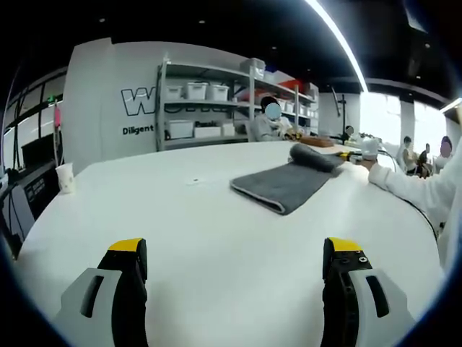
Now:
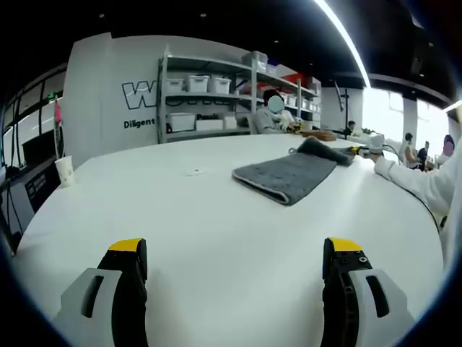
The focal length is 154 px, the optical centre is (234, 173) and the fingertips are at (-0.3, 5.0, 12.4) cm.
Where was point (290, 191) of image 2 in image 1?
[286, 201]
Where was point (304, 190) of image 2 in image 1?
[300, 200]
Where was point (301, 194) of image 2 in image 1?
[296, 203]
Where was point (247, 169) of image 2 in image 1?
[245, 179]
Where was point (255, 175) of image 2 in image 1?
[253, 185]
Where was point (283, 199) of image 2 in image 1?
[279, 209]
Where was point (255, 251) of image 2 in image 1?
[252, 259]
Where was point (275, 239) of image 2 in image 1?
[271, 247]
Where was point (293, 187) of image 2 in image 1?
[289, 197]
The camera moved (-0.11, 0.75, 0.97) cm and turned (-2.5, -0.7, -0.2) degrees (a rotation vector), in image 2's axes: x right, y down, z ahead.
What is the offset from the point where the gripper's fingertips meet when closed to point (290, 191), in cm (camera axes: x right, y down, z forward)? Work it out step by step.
Match in image 1: (286, 201)
Lens distortion: small
Corrected for the turn = (286, 201) rotated by (2.5, 0.7, 0.2) degrees = (288, 194)
Disparity in y = 194 - 191 = 3 px, too small to triangulate
Depth by eye ≈ 25.3 cm
Right of the camera ≈ 9.8 cm
Down from the camera ≈ 3.2 cm
Offset = (right, down, depth) - fingertips = (9.8, 3.2, 25.3) - (-0.3, 5.0, 12.4) = (10.1, -1.8, 12.9) cm
Would the fingertips close on that exact spot? no
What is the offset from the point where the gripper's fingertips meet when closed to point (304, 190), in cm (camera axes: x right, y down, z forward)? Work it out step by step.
Match in image 1: (300, 200)
Lens distortion: small
Corrected for the turn = (300, 200) rotated by (2.5, 0.7, 0.2) degrees = (302, 193)
Disparity in y = 193 - 190 = 3 px, too small to triangulate
Depth by eye ≈ 26.5 cm
Right of the camera ≈ 13.3 cm
Down from the camera ≈ 3.2 cm
Offset = (right, down, depth) - fingertips = (13.3, 3.2, 26.5) - (-0.3, 5.0, 12.4) = (13.6, -1.8, 14.1) cm
Would the fingertips close on that exact spot? no
